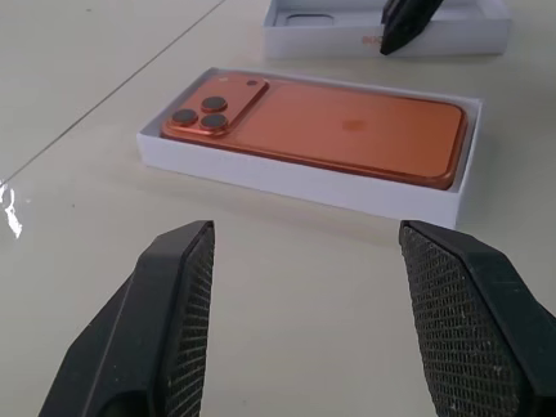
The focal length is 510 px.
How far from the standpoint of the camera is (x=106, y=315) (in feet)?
0.229

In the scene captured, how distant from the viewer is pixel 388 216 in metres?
0.243

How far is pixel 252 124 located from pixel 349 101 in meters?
0.058

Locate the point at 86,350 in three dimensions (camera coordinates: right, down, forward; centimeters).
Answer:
(-2.5, 1.8, 6.5)

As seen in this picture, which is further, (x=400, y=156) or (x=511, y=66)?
(x=511, y=66)

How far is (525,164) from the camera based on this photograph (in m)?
0.264

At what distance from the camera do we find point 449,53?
37.0 centimetres

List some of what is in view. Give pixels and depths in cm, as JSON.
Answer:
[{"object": "lid", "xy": [326, 39], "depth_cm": 38.0}]

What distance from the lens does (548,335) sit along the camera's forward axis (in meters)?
0.064

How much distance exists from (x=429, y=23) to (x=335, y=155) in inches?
6.80

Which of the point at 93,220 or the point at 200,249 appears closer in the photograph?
the point at 200,249

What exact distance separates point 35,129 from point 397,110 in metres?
0.233

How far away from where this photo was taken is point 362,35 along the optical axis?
0.374 meters

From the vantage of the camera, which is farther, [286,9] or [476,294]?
[286,9]

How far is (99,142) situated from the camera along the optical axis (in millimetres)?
315

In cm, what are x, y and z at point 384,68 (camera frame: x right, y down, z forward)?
(7.6, -10.0, 36.3)

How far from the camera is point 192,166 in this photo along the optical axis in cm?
27.8
